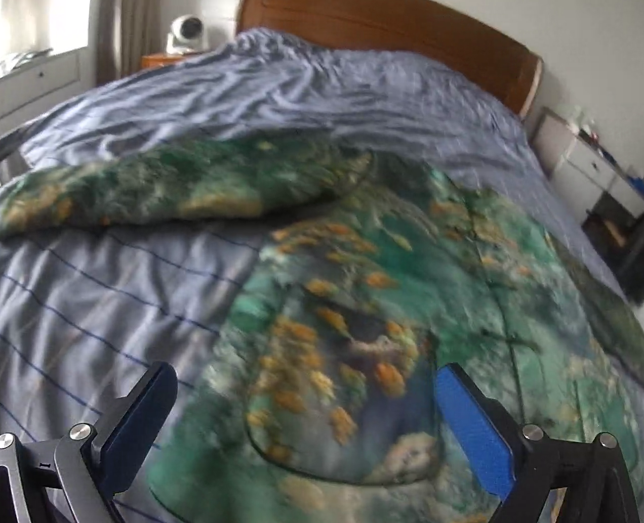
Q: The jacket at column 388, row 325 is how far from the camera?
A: About 25.8 centimeters from the camera.
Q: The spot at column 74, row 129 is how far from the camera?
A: About 41.4 centimeters from the camera.
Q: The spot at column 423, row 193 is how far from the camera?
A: About 48.2 centimeters from the camera.
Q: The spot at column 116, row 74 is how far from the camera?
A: About 148.2 centimeters from the camera.
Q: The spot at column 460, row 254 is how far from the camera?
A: About 38.3 centimeters from the camera.
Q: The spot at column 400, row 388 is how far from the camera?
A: About 21.5 centimeters from the camera.
